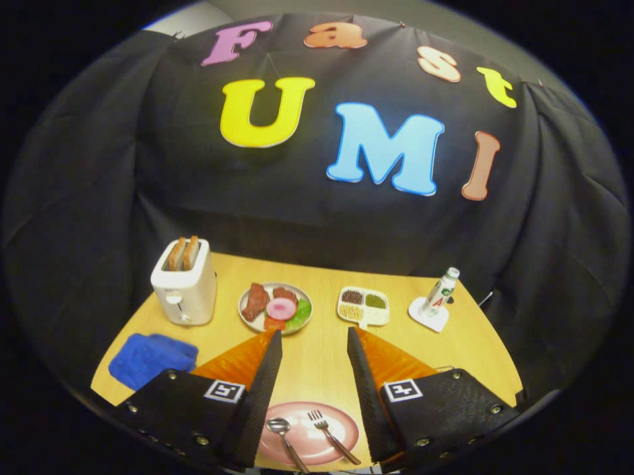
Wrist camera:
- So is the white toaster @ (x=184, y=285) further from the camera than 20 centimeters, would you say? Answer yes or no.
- Yes
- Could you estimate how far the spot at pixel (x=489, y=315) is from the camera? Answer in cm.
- Roughly 79.6 centimeters
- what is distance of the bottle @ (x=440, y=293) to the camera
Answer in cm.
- Roughly 55.5 centimeters
